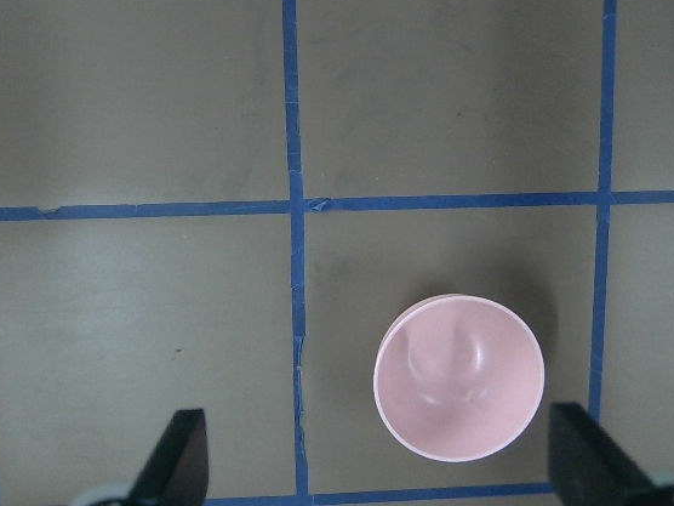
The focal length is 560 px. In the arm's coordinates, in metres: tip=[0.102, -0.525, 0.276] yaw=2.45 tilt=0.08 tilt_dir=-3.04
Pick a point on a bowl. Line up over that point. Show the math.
Bowl: at (460, 379)
Going straight down, the gripper lands at: (332, 276)
Gap right in the image ≈ 0.097 m
Gap up in the image ≈ -0.084 m
Image right, in the arm's axes = (cos(yaw), sin(yaw)) = (cos(2.45), sin(2.45)) = (-0.770, 0.638)
Image up, in the arm's axes = (-sin(yaw), cos(yaw)) = (-0.638, -0.770)
Move = gap right * image right + gap up * image up = 0.097 * (-0.770, 0.638) + (-0.084) * (-0.638, -0.770) = (-0.021, 0.127) m
New position = tip + move = (0.102, -0.525) + (-0.021, 0.127) = (0.081, -0.398) m
Distance to move = sqrt((-0.021)^2 + 0.127^2) = 0.129 m
Lined up already (within 0.02 m)? 0.129 >= 0.02, so no
